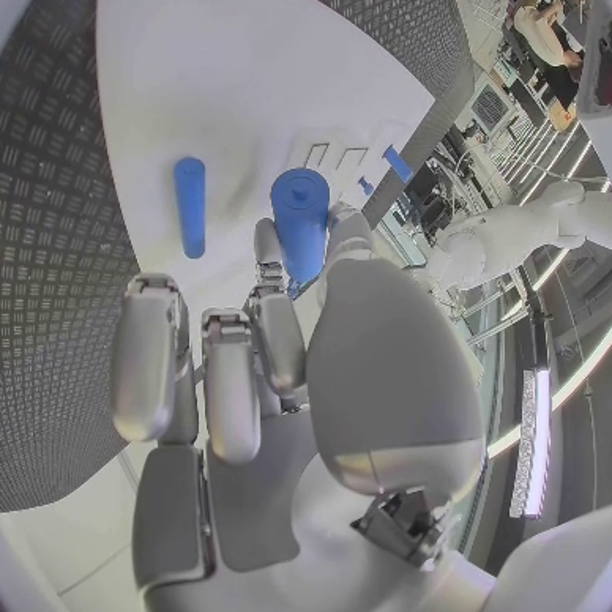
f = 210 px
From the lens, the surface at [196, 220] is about 3.8in away.
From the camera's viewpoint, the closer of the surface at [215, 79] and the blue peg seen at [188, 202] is the surface at [215, 79].
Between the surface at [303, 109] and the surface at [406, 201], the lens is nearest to the surface at [303, 109].
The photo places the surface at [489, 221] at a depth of 11.4in.
